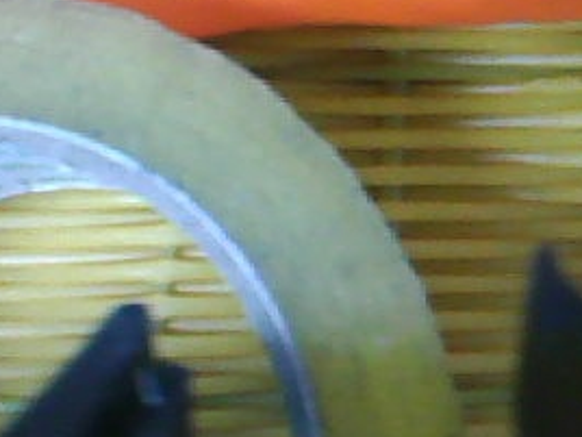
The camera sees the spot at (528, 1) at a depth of 14.7 centimetres.
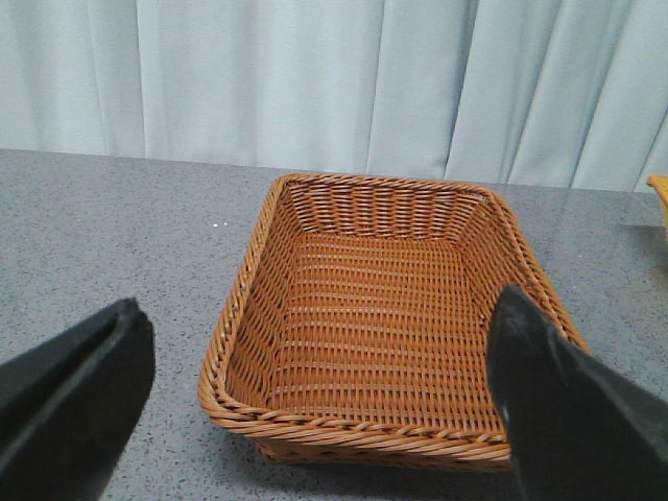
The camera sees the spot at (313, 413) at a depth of 34.4 centimetres.
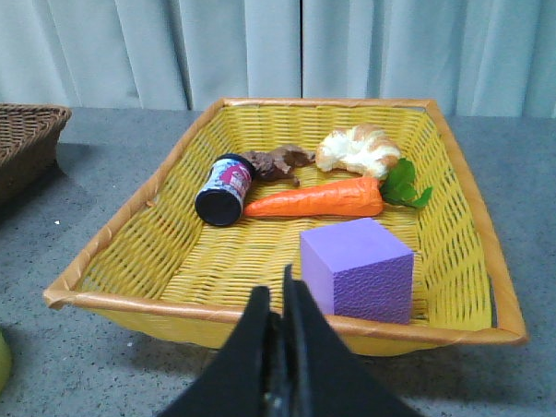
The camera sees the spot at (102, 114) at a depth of 75.9 centimetres.
